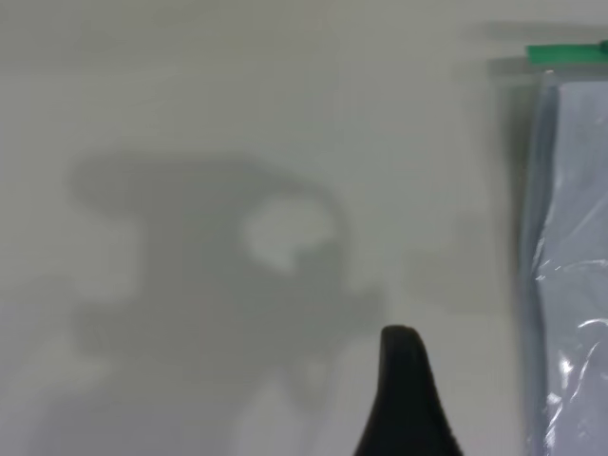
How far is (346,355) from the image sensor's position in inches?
11.40

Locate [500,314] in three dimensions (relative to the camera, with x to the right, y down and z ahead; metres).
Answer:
(0.099, 0.042, 0.305)

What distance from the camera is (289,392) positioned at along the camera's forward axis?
0.284 m

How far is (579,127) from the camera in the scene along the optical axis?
0.311 meters

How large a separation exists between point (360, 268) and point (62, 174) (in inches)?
5.80

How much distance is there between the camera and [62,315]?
0.873 feet

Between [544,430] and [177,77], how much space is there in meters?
0.259

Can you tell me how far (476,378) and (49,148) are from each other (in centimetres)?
23.6

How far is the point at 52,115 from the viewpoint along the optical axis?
0.875 feet

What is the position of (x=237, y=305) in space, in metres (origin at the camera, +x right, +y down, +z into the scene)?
(-0.035, 0.034, 0.280)

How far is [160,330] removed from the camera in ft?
0.898

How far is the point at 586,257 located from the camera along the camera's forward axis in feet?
1.027

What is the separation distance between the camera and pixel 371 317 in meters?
0.292

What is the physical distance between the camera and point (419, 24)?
297 millimetres

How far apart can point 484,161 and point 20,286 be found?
23.2cm

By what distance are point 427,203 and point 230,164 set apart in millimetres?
102

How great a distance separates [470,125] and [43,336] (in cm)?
23.1

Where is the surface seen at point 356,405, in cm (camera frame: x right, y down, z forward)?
(2.3, 8.5, 29.0)
